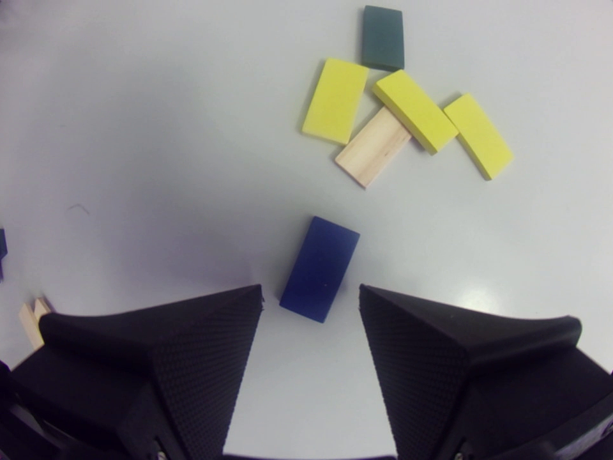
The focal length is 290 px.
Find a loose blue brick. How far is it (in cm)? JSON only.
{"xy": [319, 268], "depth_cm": 12.2}
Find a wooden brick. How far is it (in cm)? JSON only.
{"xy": [372, 148], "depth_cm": 12.4}
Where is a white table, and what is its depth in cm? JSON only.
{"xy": [140, 160], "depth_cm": 13.0}
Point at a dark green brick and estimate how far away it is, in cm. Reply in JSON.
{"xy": [383, 38], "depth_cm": 12.6}
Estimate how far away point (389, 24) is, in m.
0.126
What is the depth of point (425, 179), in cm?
12.7
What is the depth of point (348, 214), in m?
0.127
